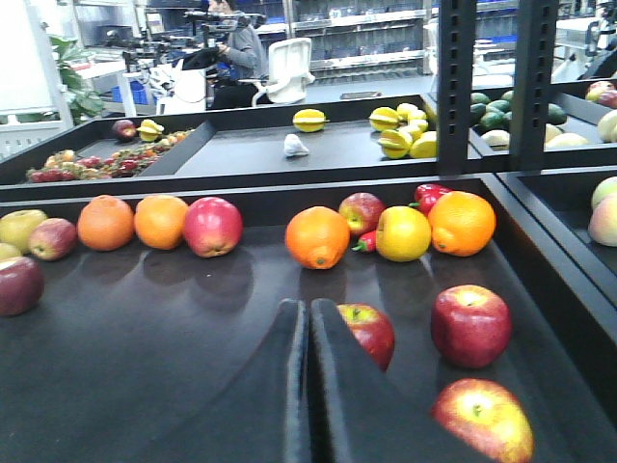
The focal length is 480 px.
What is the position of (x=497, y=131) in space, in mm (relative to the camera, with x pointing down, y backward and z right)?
(-184, -1036, 415)

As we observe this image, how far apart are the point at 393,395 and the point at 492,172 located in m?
0.92

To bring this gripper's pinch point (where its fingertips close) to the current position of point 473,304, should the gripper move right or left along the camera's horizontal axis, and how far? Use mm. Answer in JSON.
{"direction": "right", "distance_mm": 169}

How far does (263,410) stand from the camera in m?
0.07

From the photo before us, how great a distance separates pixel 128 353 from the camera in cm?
57.5

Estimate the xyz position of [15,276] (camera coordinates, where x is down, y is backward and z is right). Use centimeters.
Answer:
(8.2, -66.2, -39.8)

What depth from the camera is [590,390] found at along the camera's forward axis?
454mm

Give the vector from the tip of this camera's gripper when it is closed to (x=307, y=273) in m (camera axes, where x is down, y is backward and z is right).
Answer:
(0.055, -0.595, 0.002)

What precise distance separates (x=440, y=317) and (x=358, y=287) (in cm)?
18.7

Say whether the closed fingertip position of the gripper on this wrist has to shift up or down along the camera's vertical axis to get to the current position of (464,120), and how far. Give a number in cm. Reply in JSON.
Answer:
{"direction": "up", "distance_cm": 19.7}

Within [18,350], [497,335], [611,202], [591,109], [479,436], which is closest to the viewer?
[479,436]

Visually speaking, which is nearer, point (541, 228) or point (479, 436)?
point (479, 436)

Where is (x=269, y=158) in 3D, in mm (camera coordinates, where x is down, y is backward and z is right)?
(-161, -1320, -101)

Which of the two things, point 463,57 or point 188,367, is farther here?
point 463,57

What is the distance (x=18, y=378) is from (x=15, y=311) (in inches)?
5.95

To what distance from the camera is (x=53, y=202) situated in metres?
0.92

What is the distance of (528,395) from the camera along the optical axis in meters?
0.46

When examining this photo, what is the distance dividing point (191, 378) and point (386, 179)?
0.50m

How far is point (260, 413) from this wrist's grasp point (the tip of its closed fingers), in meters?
0.05

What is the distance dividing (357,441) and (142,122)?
1722mm

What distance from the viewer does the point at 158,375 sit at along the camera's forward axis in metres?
0.53

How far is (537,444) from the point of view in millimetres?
405

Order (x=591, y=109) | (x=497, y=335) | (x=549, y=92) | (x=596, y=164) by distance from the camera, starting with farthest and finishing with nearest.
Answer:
(x=591, y=109)
(x=596, y=164)
(x=549, y=92)
(x=497, y=335)

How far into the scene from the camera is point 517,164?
84.8 cm

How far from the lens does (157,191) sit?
1007 mm

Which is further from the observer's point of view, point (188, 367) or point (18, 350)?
point (18, 350)

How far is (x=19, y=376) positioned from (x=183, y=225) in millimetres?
315
